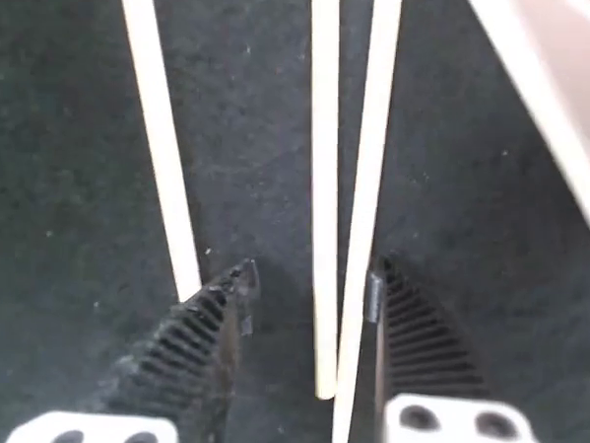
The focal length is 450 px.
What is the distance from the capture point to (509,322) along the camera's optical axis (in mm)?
134

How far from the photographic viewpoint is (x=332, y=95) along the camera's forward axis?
0.364ft

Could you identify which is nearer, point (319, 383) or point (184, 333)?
point (184, 333)

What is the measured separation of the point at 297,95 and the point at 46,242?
0.077 metres

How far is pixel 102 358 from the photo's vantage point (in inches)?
5.21

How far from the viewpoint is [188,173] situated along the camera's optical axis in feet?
0.378

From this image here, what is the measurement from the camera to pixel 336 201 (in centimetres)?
12.1

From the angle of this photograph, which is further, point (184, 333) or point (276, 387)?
point (276, 387)

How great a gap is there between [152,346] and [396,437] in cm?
5.2

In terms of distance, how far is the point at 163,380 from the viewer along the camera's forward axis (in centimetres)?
8.9

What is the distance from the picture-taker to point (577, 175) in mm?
121

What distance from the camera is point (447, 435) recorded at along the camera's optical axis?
7.4cm

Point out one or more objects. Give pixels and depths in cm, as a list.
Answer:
- basket wall (545, 94): 11.4 cm

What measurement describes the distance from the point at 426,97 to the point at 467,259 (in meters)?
0.047

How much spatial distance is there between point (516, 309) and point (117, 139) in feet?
0.396

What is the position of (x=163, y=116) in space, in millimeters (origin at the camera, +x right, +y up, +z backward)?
(-32, 26, -110)

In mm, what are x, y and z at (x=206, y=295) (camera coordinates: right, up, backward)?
(-22, -18, -110)
